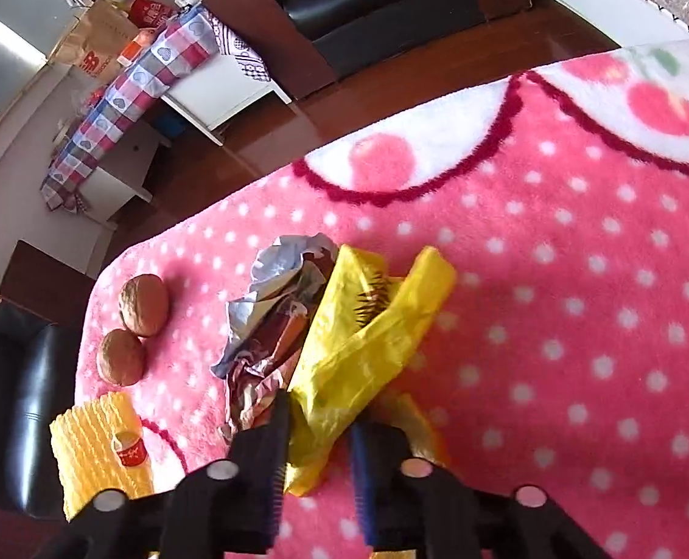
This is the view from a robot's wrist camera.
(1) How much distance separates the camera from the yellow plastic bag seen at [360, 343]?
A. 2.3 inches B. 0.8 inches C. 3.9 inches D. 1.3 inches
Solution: C
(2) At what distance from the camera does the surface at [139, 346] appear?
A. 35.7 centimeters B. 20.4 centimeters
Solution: B
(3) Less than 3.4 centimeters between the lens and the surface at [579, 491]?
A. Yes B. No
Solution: B
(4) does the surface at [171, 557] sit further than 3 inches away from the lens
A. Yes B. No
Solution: B
